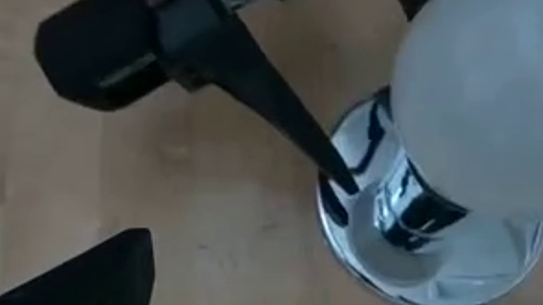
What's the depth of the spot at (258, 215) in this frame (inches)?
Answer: 10.3
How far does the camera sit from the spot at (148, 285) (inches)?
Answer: 4.2
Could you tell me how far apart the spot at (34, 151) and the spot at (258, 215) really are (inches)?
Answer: 4.2
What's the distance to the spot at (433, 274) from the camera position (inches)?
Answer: 9.5
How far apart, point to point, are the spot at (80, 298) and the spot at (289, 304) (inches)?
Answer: 6.9
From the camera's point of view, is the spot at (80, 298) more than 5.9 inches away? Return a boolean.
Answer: false
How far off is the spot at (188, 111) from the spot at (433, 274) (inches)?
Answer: 5.1
